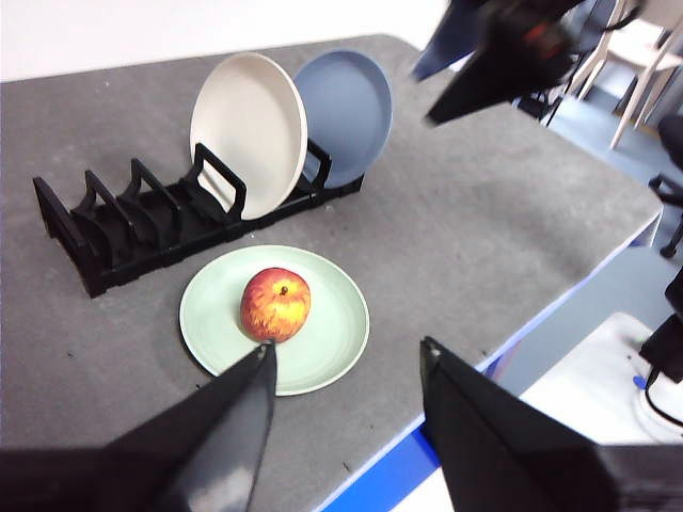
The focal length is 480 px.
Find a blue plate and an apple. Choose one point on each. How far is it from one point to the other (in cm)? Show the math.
Blue plate: pixel (343, 85), depth ≈ 70.1 cm
Apple: pixel (275, 298), depth ≈ 47.7 cm
Offset in the image plane ≈ 29.5 cm
Depth offset = 70.1 - 47.7 = 22.4 cm
Straight-line distance = √(offset in the image plane² + depth offset²) = √(29.5² + 22.4²) = 37.0 cm
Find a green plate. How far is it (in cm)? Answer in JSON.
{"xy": [328, 346], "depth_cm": 52.4}
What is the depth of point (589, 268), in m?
0.729
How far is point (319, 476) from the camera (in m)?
0.433
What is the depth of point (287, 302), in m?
0.479
